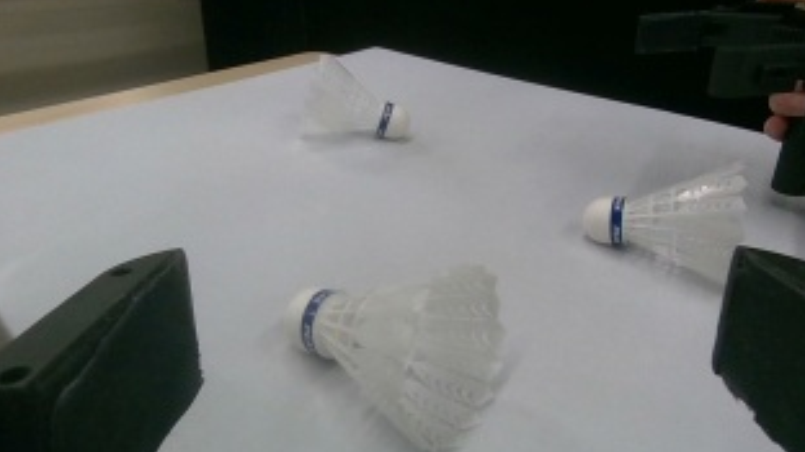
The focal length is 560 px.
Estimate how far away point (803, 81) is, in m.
0.270
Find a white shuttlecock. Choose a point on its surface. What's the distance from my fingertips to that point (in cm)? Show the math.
Where the fingertips would meet: pixel (445, 272), depth ≈ 11.4 cm
White shuttlecock: pixel (383, 331), depth ≈ 17.2 cm
Forward = object depth - fingertip depth = 17.2 - 11.4 = 5.8 cm
Right of the fingertips ≈ -1.4 cm
Down from the fingertips ≈ 2.2 cm
Straight-line distance = √(forward² + right² + down²) = √(5.8² + (-1.4)² + 2.2²) = 6.4 cm
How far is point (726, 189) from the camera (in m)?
0.263
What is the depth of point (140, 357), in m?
0.073
